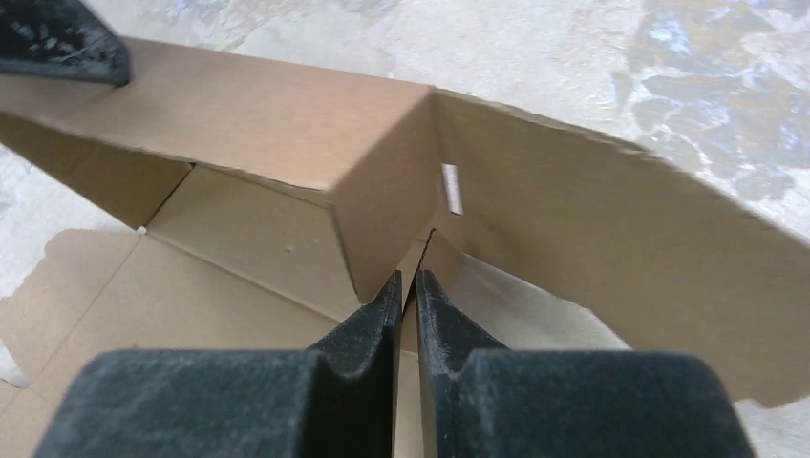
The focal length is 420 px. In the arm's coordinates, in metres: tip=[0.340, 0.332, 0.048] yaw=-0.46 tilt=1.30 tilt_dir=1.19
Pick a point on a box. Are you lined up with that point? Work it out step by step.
Box: at (268, 159)
Where the gripper would land if it went straight down: (408, 278)
Gap right in the image ≈ -0.015 m
Gap up in the image ≈ 0.010 m
Image right, in the arm's axes = (cos(yaw), sin(yaw)) = (cos(-0.46), sin(-0.46)) = (0.896, -0.444)
Image up, in the arm's axes = (-sin(yaw), cos(yaw)) = (0.444, 0.896)
Move = gap right × image right + gap up × image up = -0.015 × (0.896, -0.444) + 0.010 × (0.444, 0.896) = (-0.009, 0.016) m
New position = tip + move = (0.340, 0.332) + (-0.009, 0.016) = (0.331, 0.348) m
Distance to move = √((-0.009)² + 0.016²) = 0.018 m
Lined up (within 0.02 m)? 0.018 < 0.02, so yes
